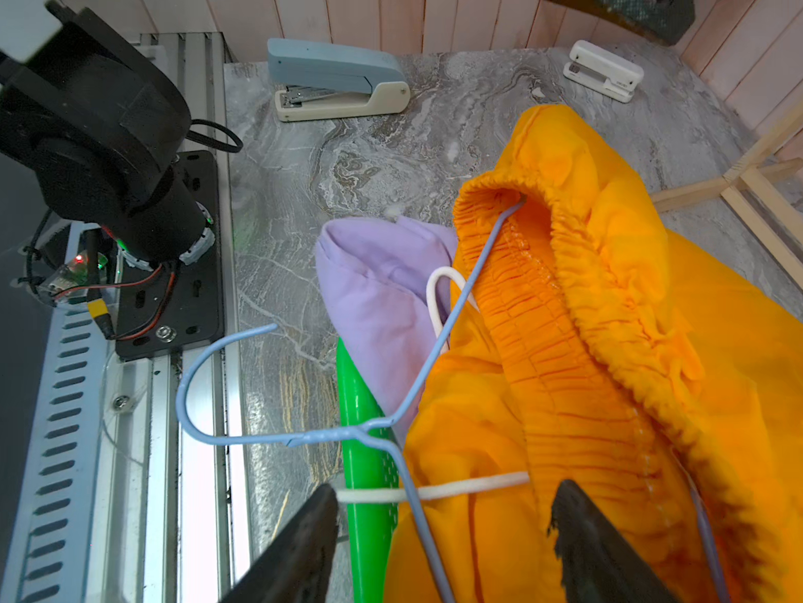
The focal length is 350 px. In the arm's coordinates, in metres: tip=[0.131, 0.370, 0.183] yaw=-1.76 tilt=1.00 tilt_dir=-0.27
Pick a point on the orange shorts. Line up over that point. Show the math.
Orange shorts: pixel (643, 375)
Going straight down, the gripper lands at: (421, 516)
Gap right in the picture ≈ 0.081 m
Gap up in the picture ≈ 0.045 m
Picture right, in the arm's axes = (cos(yaw), sin(yaw)) = (cos(-1.76), sin(-1.76)) = (-0.188, -0.982)
Picture up, in the arm's axes = (-sin(yaw), cos(yaw)) = (0.982, -0.188)
Move = gap right * picture right + gap up * picture up = 0.081 * (-0.188, -0.982) + 0.045 * (0.982, -0.188) = (0.029, -0.088) m
New position = tip + move = (0.131, 0.370) + (0.029, -0.088) = (0.160, 0.282) m
Distance to move = sqrt(0.029^2 + (-0.088)^2) = 0.093 m
Lined up before the move (within 0.02 m)? 0.093 >= 0.02, so no
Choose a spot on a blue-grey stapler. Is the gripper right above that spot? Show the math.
Blue-grey stapler: pixel (339, 81)
Going straight down, the gripper lands at: (421, 516)
Gap right in the picture ≈ -0.110 m
Gap up in the picture ≈ 0.382 m
Picture right, in the arm's axes = (cos(yaw), sin(yaw)) = (cos(-1.76), sin(-1.76)) = (-0.188, -0.982)
Picture up, in the arm's axes = (-sin(yaw), cos(yaw)) = (0.982, -0.188)
Move = gap right * picture right + gap up * picture up = -0.110 * (-0.188, -0.982) + 0.382 * (0.982, -0.188) = (0.396, 0.036) m
New position = tip + move = (0.131, 0.370) + (0.396, 0.036) = (0.527, 0.406) m
Distance to move = sqrt(0.396^2 + 0.036^2) = 0.398 m
Lined up (within 0.02 m)? 0.398 >= 0.02, so no
